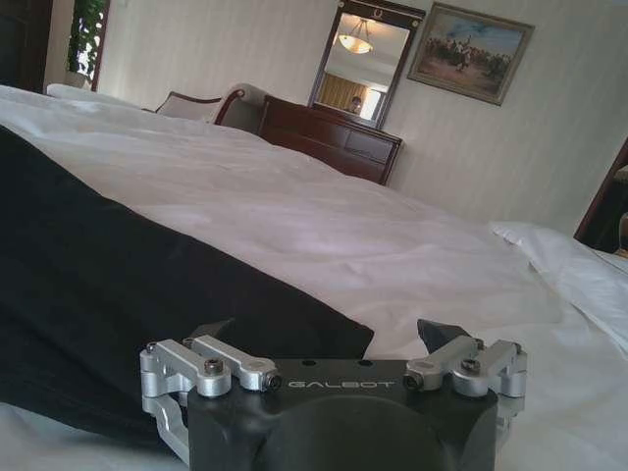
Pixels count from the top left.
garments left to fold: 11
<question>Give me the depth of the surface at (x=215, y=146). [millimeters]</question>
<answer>1016</answer>
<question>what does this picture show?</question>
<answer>a robot gripper over a bed with white bedding and a piece of black fabric on it, in a room with a mirror and a framed painting on the wall.</answer>
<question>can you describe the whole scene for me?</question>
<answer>the view is tilted and looks across a big bed covered in white bedding, with black cloth lying on the left and a black and silver gripper at the bottom. behind the bed there's a dark wooden piece of furniture, a mirror reflecting a ceiling lamp, and a framed painting on a pale wall. some green leaves show at the top left.</answer>
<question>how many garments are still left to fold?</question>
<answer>11 garments</answer>
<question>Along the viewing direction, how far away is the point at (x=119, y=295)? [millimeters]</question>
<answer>243</answer>
